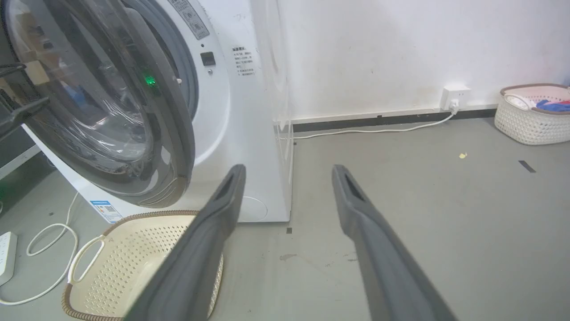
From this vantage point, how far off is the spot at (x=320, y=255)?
Approximately 0.577 m.

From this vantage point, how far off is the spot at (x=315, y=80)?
Approximately 0.916 m.

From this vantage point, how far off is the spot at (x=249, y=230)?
Approximately 0.667 m.

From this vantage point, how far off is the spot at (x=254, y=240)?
Approximately 0.638 m.

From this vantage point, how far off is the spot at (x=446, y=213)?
Approximately 0.621 m.

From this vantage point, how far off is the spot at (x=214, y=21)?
Approximately 0.332 m.

